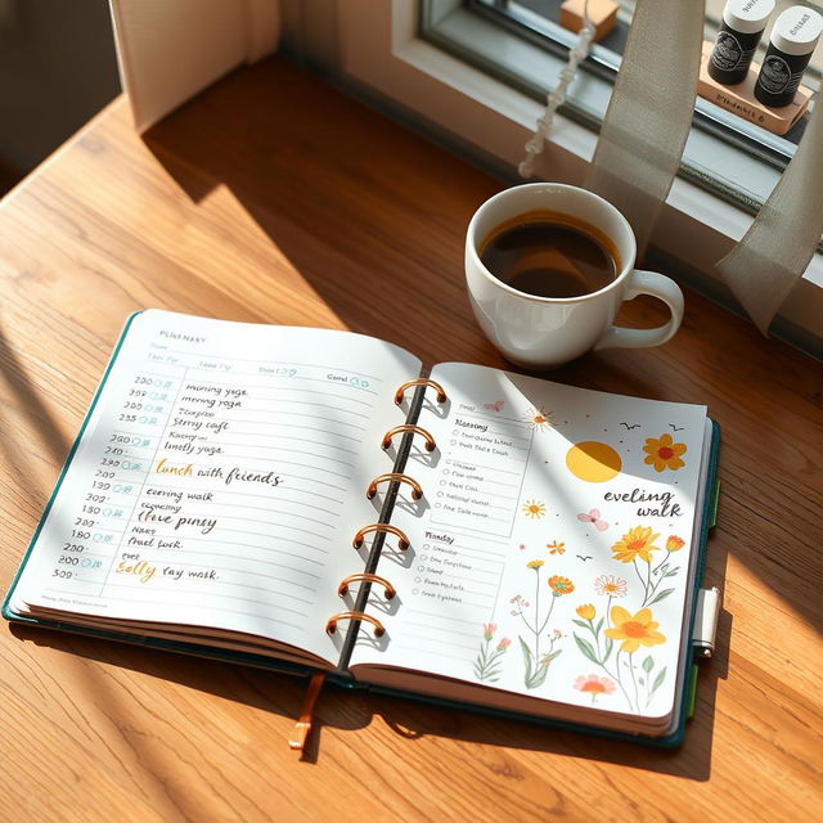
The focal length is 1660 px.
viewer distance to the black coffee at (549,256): 0.839 m.
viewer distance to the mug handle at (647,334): 0.844 m.
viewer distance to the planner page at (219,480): 0.818 m.
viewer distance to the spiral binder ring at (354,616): 0.771 m.
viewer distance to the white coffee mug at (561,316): 0.806 m.
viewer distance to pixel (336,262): 0.915 m.
